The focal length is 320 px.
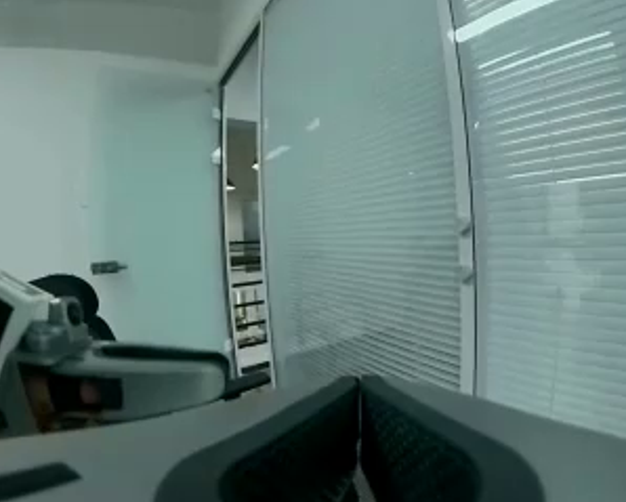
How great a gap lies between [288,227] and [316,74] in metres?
0.597

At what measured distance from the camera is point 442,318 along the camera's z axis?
0.653 metres

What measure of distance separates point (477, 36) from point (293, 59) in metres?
0.876

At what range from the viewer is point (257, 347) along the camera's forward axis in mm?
2599

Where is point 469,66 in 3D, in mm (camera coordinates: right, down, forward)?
(306, -376, 527)

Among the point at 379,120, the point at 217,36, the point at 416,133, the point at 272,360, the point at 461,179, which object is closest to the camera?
the point at 461,179

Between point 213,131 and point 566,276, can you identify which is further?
point 213,131

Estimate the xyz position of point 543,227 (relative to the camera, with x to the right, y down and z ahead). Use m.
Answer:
(0.388, -0.035, 0.449)

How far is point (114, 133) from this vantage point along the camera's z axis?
197.0cm

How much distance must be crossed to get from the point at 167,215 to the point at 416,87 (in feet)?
6.447

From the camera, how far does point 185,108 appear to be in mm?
2179

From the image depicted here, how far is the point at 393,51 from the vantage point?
701 millimetres

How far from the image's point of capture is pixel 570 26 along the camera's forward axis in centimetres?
34.5

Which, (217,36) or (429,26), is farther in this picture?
(217,36)

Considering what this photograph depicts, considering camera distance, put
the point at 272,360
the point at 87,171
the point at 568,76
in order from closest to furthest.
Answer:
1. the point at 568,76
2. the point at 272,360
3. the point at 87,171

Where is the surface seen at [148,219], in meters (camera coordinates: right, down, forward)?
(-1.130, -0.201, 2.103)

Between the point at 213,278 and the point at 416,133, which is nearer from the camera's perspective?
the point at 416,133

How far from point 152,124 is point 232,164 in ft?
2.089

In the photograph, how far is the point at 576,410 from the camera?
0.408 m

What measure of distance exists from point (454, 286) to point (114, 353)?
1.956 feet

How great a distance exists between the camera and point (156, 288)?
2137mm

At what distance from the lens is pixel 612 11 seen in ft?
0.912

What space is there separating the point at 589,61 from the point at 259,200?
139.9 centimetres
